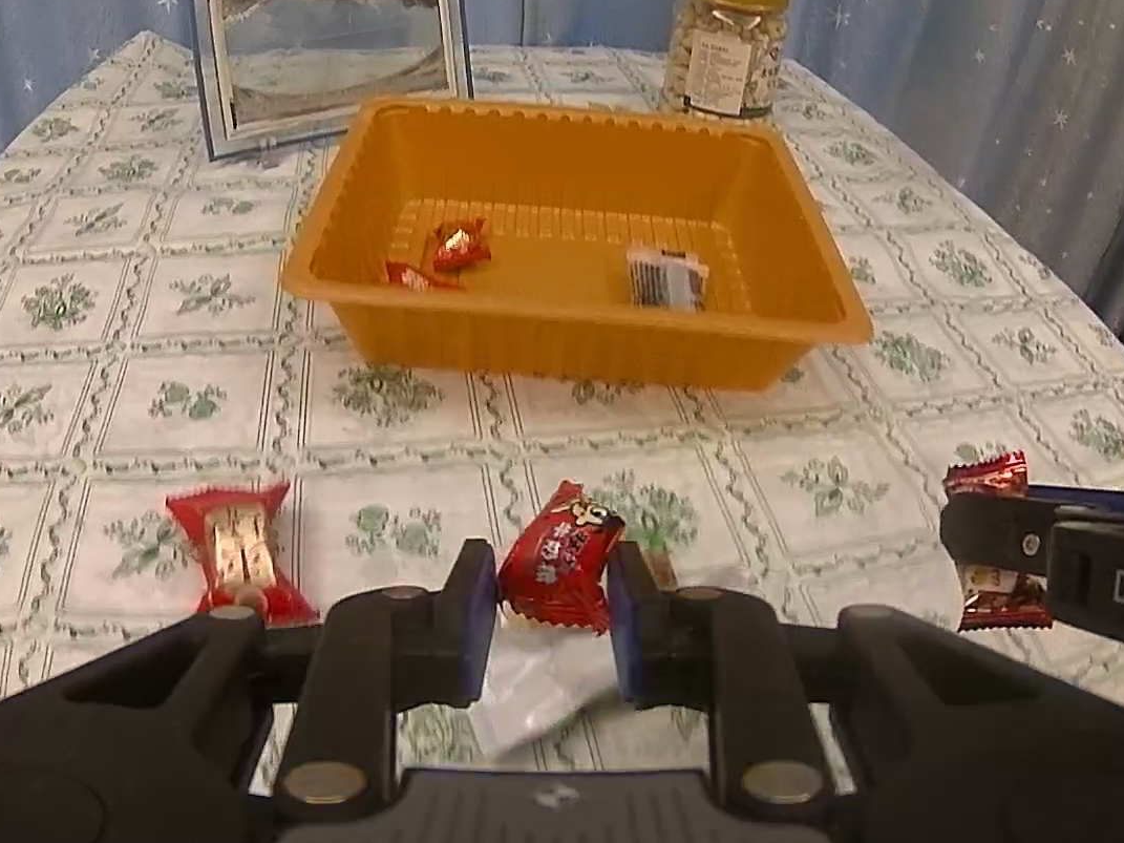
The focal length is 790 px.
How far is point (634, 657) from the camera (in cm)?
9.8
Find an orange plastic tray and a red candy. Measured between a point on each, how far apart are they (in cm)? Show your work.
Orange plastic tray: pixel (566, 185), depth ≈ 49.9 cm
Red candy: pixel (554, 564), depth ≈ 14.7 cm
Gap in the image plane ≈ 15.6 cm
Depth gap = 49.9 - 14.7 = 35.2 cm
Straight-line distance = √(gap in the image plane² + depth gap²) = √(15.6² + 35.2²) = 38.5 cm
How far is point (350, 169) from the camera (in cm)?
40.7
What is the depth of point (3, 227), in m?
0.447
